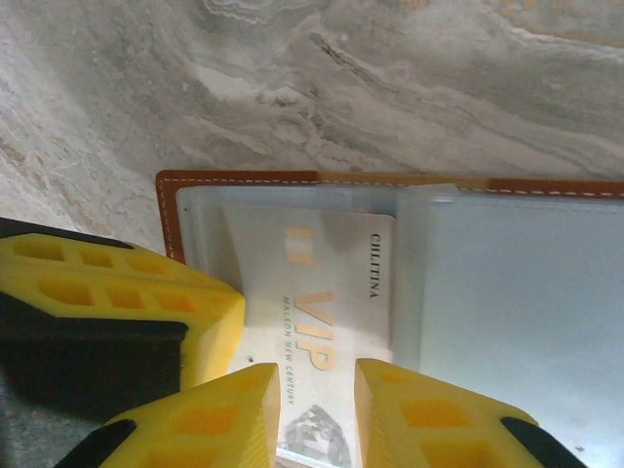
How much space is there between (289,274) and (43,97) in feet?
0.406

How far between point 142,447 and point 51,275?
0.044 metres

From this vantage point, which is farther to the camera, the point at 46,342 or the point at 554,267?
the point at 554,267

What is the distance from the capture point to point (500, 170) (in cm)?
8.7

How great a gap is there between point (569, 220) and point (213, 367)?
89 millimetres

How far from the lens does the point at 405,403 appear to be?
0.229ft

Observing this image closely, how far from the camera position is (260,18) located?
101 mm

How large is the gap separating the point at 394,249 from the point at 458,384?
40 mm

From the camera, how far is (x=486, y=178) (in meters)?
0.089

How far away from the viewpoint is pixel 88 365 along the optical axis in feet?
0.223

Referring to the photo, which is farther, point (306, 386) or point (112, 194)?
point (112, 194)

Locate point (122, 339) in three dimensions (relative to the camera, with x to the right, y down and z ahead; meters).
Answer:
(-0.036, 0.020, 0.071)

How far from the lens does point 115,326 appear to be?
7.3 centimetres

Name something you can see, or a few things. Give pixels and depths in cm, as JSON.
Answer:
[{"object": "whitish-silver credit card", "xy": [322, 273], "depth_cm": 10.9}]

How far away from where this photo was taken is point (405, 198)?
94 mm

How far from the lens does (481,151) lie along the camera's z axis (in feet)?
0.289

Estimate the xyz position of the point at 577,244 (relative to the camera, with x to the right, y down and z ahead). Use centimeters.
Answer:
(5.8, 0.2, 8.2)

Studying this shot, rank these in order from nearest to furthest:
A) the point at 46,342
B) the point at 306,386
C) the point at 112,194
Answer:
the point at 46,342 < the point at 306,386 < the point at 112,194
